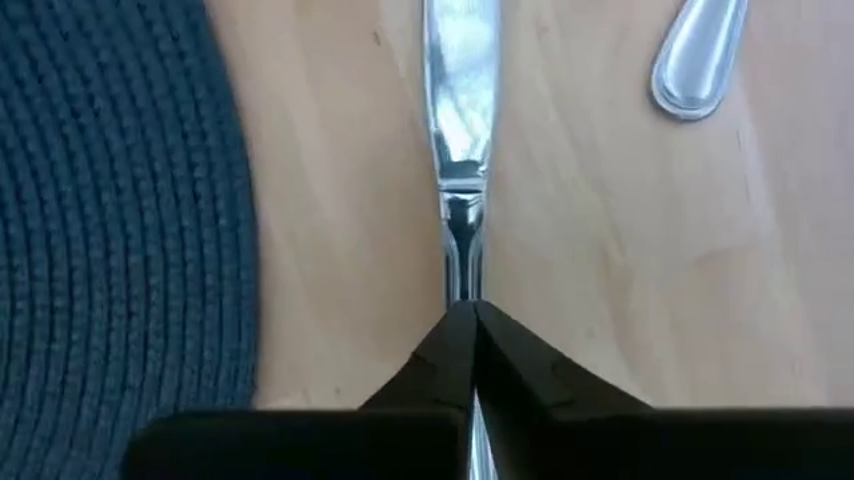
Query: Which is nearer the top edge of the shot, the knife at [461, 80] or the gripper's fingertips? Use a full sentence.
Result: The knife at [461, 80] is nearer the top of the shot than the gripper's fingertips.
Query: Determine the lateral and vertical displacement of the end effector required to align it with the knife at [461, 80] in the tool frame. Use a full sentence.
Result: The gripper should go 0.3 cm to the left and 5.6 cm up.
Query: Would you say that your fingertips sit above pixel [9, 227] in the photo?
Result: No.
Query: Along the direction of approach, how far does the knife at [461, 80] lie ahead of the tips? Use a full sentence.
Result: The forward distance from the fingertips along the approach axis to the knife at [461, 80] is 2.3 cm.
